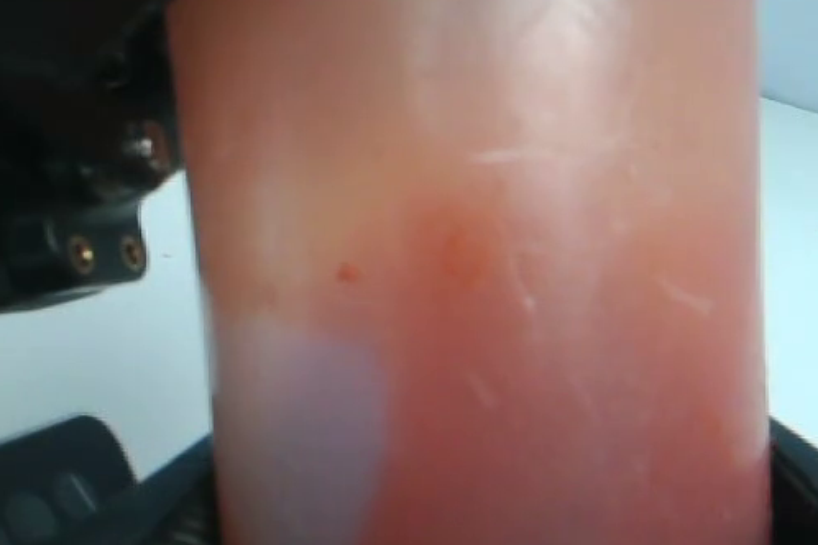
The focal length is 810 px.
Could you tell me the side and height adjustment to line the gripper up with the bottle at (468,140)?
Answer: 4 mm to the left; 59 mm up.
